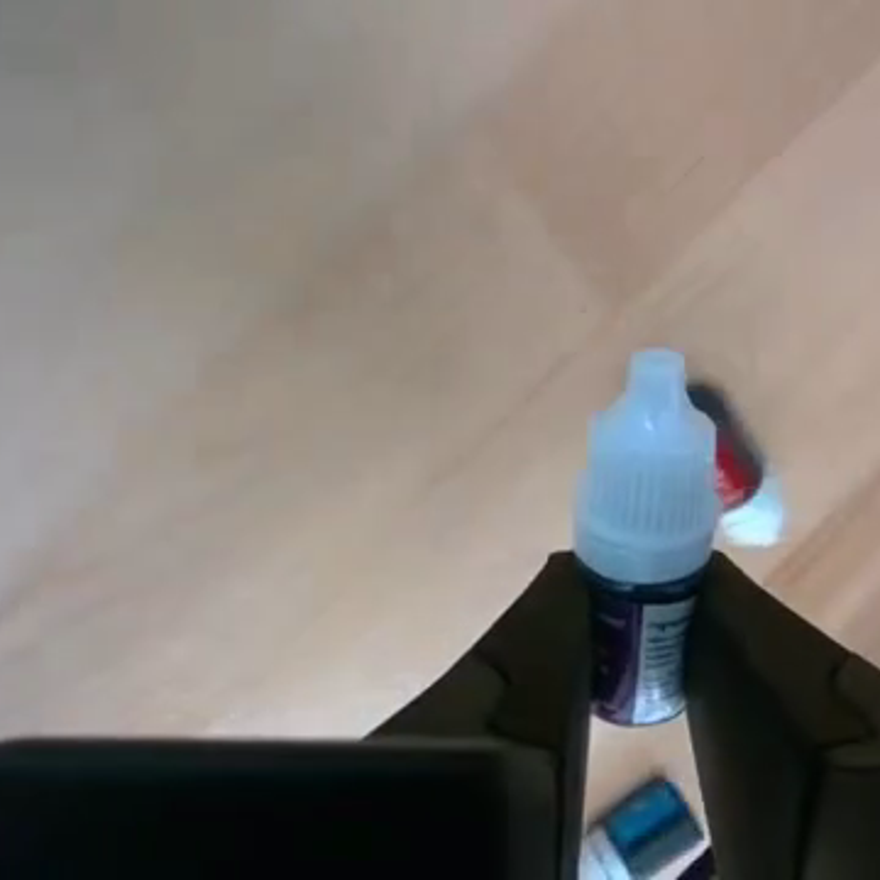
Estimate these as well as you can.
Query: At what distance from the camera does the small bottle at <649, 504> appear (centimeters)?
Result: Approximately 9.1 cm
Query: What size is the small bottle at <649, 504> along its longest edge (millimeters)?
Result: Approximately 45 mm
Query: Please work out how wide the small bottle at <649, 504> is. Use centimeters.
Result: Approximately 1.6 cm
